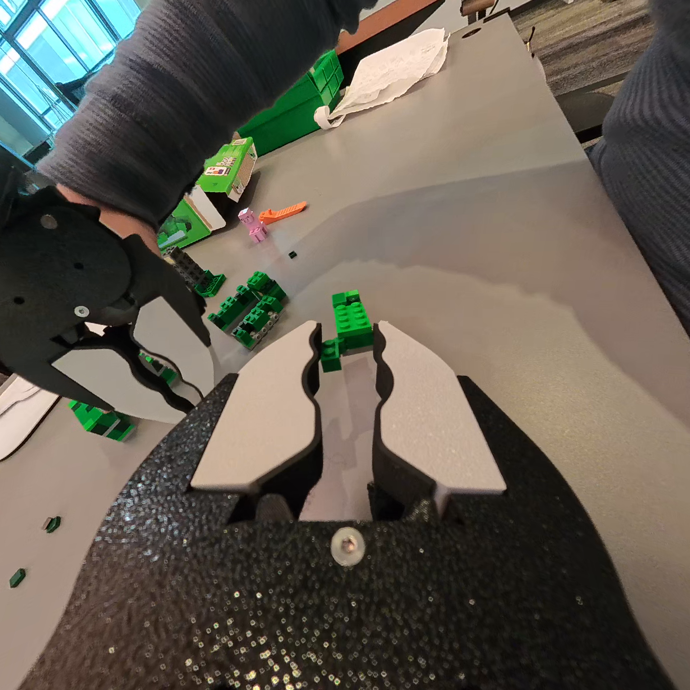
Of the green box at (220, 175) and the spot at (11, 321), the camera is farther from the green box at (220, 175).
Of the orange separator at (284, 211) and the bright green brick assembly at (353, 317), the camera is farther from the orange separator.
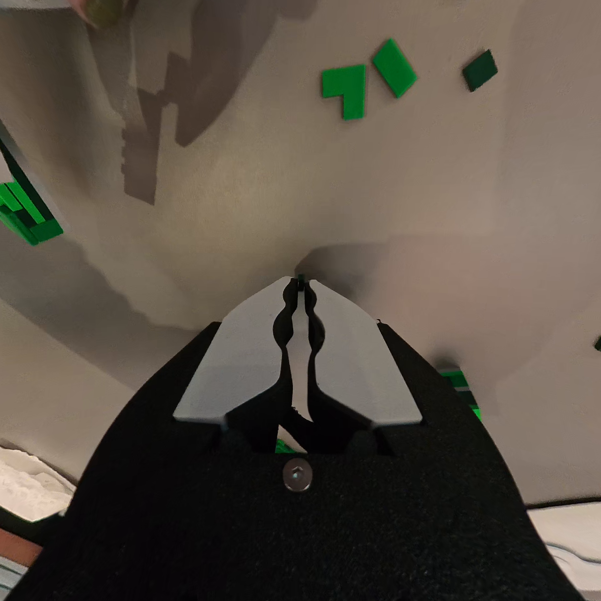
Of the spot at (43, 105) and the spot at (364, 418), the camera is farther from the spot at (43, 105).
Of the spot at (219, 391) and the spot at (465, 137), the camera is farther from the spot at (465, 137).
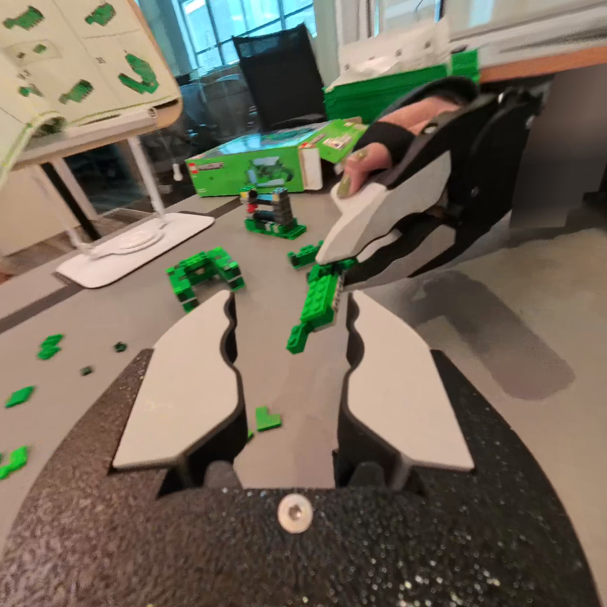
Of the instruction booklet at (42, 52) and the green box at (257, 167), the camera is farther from the green box.
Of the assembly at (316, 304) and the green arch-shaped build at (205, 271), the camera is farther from the green arch-shaped build.
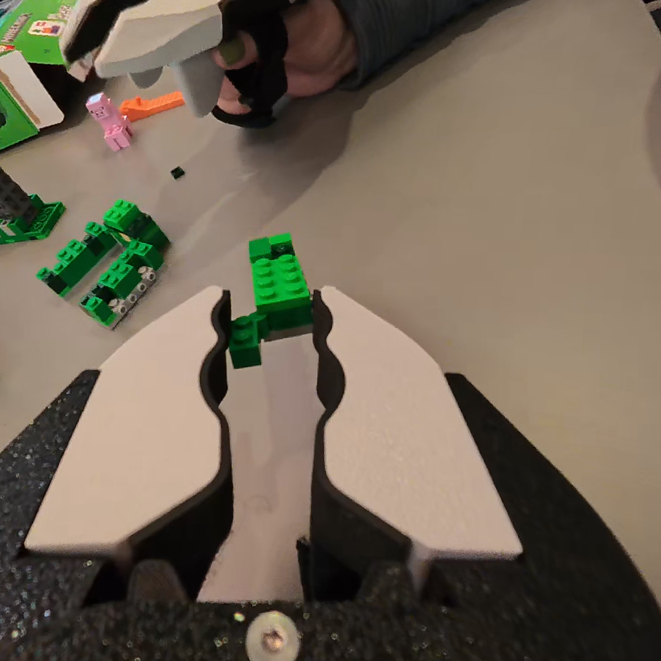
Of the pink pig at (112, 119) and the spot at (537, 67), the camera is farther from the pink pig at (112, 119).
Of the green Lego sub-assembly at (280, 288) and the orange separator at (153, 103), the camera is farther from the orange separator.
